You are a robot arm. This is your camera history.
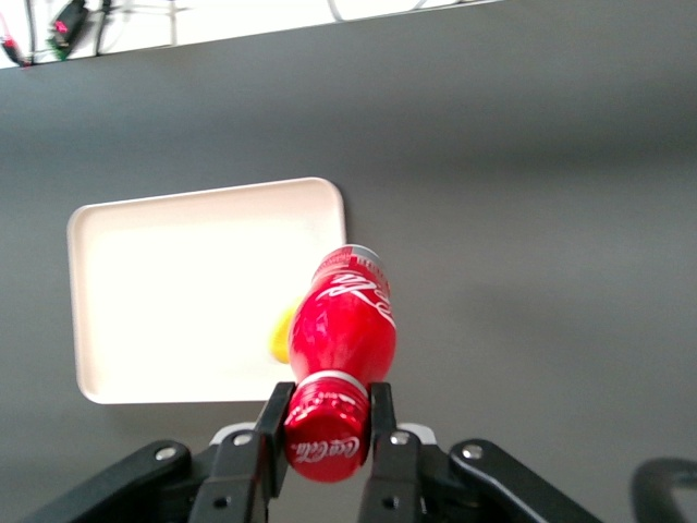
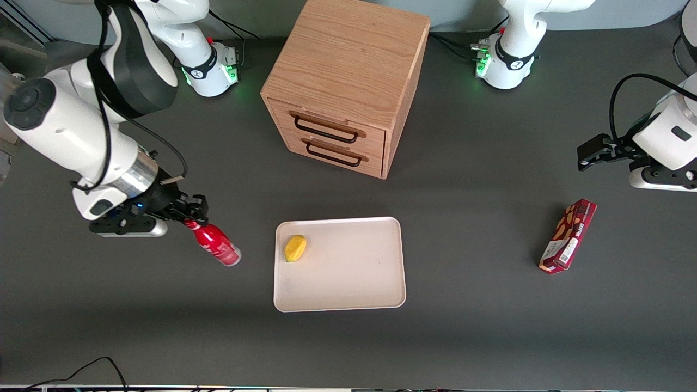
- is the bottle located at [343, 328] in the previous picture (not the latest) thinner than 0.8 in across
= no
